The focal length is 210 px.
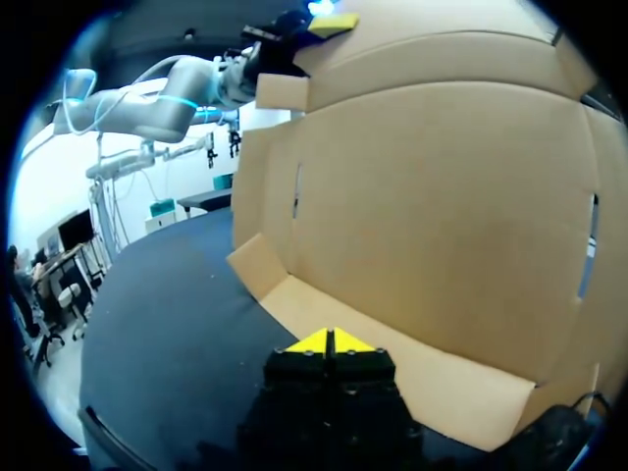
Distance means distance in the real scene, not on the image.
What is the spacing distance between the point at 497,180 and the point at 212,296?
8.54 inches

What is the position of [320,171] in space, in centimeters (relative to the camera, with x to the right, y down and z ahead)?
(-0.6, -5.9, 14.1)

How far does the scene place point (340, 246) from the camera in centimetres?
13.6

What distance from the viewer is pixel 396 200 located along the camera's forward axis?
105mm

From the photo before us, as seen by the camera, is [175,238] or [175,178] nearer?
[175,238]

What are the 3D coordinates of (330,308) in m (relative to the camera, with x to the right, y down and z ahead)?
(0.001, 0.040, 0.141)

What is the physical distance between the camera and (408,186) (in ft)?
0.323

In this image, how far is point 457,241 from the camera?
8.3 centimetres

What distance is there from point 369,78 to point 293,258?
6.00 inches

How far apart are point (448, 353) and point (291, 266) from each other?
137 mm

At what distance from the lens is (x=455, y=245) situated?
0.084 meters

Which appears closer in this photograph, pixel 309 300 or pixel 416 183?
pixel 416 183

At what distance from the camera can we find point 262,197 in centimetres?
19.0

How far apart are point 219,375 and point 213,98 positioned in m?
0.446

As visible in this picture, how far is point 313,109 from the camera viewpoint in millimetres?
141

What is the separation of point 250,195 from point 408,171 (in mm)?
157

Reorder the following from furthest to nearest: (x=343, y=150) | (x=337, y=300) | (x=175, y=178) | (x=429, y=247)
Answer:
(x=175, y=178) → (x=337, y=300) → (x=343, y=150) → (x=429, y=247)

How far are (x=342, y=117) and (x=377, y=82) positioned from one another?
3.6cm

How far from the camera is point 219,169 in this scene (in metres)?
2.461

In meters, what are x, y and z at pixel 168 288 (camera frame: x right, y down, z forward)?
(-0.175, 0.040, 0.171)

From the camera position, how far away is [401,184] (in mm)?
101

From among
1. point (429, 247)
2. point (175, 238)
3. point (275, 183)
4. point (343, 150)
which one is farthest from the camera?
point (175, 238)

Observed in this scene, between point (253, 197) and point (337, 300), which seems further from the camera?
point (253, 197)
